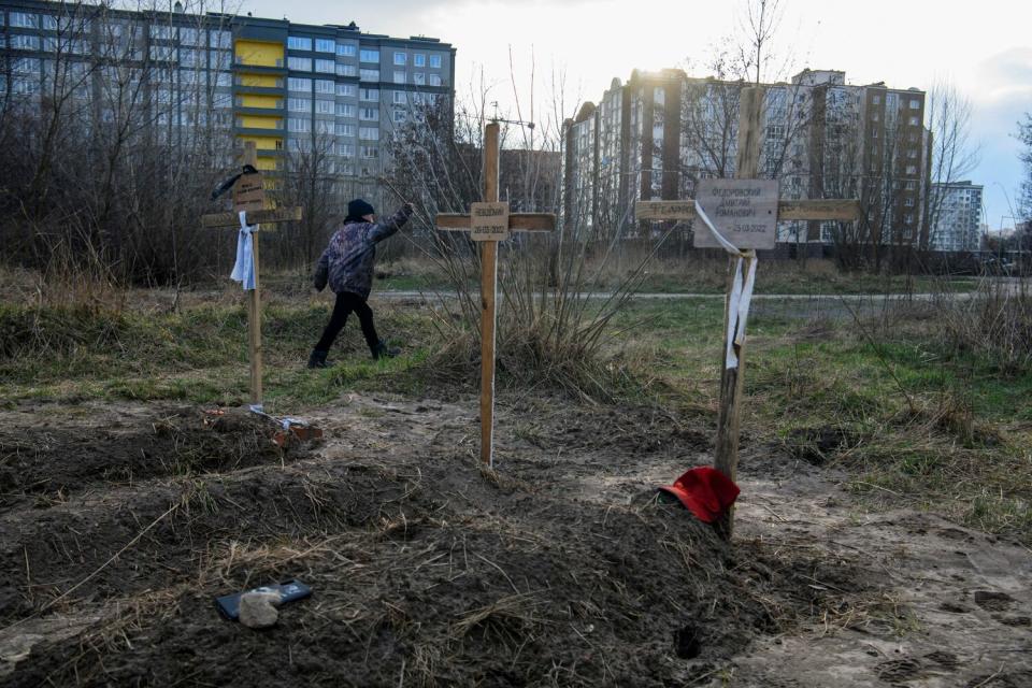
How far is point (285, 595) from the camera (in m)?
2.596
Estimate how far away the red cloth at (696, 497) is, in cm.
367.2
